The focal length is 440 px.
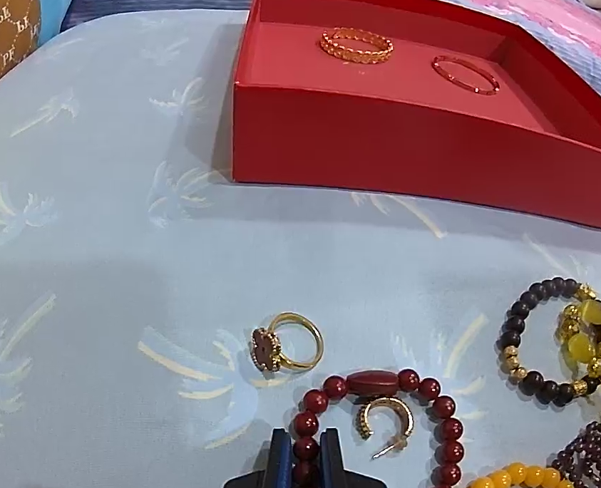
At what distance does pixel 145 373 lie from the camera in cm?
13.0

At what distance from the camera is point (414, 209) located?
0.197 metres

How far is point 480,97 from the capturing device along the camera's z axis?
305 mm

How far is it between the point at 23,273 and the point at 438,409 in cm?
16.2

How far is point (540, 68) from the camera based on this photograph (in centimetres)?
31.7

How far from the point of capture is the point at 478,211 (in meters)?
0.204

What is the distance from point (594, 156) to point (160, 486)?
22.7 cm

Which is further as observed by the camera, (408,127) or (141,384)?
(408,127)

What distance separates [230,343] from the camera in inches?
5.55

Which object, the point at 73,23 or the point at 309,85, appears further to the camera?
the point at 73,23

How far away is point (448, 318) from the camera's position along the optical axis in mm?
158

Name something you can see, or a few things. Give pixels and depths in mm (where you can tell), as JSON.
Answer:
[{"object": "dark red bead bracelet", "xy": [447, 435]}, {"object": "gold hoop earring", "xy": [386, 424]}, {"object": "pale blue table", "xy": [32, 264], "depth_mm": 153}]

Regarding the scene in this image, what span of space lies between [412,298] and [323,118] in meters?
0.079

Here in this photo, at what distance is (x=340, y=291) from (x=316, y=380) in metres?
0.038

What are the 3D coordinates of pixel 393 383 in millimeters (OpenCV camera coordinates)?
(30, 44, 131)

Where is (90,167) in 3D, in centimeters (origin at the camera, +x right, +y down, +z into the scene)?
(-10.1, -4.1, 19.6)

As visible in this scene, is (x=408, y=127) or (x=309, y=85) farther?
(x=309, y=85)

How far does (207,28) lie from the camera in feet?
1.115
